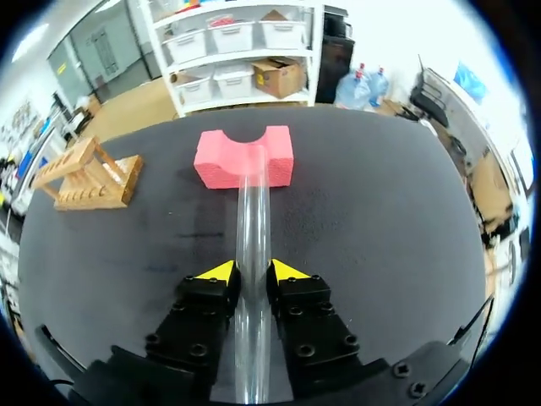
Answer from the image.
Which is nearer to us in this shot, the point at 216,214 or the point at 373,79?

the point at 216,214

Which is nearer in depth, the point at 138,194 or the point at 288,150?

the point at 288,150

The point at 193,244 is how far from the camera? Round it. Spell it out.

fourteen centimetres

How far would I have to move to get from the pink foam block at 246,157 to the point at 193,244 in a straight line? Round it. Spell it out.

nine centimetres

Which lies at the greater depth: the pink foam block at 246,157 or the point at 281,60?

the point at 281,60

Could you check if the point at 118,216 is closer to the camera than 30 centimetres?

yes

